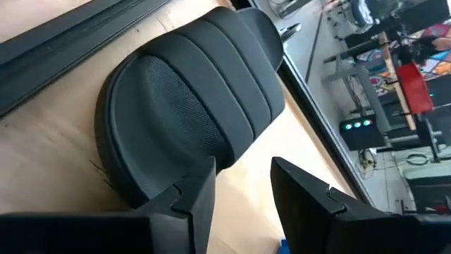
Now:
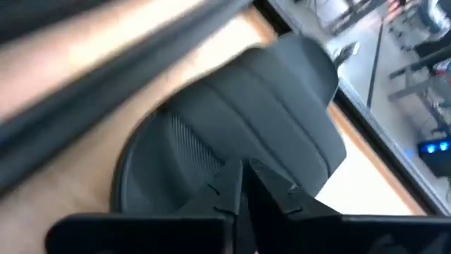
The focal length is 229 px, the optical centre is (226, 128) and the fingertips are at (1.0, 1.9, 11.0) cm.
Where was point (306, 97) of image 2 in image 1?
[260, 57]
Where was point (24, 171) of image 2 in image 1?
[17, 102]
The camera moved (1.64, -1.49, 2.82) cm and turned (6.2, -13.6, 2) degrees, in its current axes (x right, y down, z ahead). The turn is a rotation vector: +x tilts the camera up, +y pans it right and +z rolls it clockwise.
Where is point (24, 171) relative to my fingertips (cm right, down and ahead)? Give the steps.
Same point in image 1: (17, 102)
Lens distortion: small
Without the rotation = (17, 102) rotated by (-6.2, 13.6, -2) degrees = (101, 134)
Disparity in x = 101 - 24 = 77 px
Pixels from centre = 101 - 226 = -125 px
Depth = (focal length · move right - pixels from centre · move ahead) / disparity = (229 · 1.64 - (-125) · 2.82) / 77 = (375.56 - (-352.5)) / 77 = 728.06 / 77 = 9.5 cm
Right of the camera ≈ -8.5 cm
Down from the camera ≈ 1.8 cm
Offset = (right, down, depth) - fingertips = (-8.5, 1.8, 9.5) - (1.0, 1.9, 11.0) = (-9.5, -0.1, -1.5) cm
Would closing now pinch that exact spot? no
